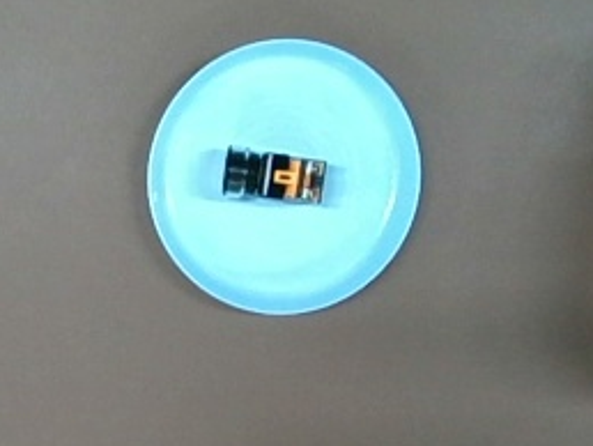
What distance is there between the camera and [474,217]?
661mm

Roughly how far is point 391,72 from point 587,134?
0.142 m

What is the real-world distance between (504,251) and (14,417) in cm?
37.4

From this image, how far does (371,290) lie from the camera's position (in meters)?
0.655

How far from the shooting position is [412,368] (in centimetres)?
66.1

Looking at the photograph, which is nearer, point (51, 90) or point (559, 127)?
point (51, 90)

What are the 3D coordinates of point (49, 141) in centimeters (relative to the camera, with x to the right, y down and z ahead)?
(-17.4, -5.8, 62.5)

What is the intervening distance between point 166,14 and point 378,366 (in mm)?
289

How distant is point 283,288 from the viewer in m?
0.640

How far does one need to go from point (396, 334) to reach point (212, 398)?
0.141m

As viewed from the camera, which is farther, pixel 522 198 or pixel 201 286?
pixel 522 198

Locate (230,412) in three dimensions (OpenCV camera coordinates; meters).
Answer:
(-0.048, 0.139, 0.647)

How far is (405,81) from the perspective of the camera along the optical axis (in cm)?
65.2

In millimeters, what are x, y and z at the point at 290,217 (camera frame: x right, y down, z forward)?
(-6, -3, 640)

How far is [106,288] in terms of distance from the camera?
2.076 ft

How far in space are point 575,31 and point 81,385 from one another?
0.421m

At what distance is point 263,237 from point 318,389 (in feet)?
0.390

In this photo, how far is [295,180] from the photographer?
608 mm

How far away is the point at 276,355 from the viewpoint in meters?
0.649

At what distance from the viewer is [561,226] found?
2.191ft

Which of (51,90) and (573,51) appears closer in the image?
(51,90)
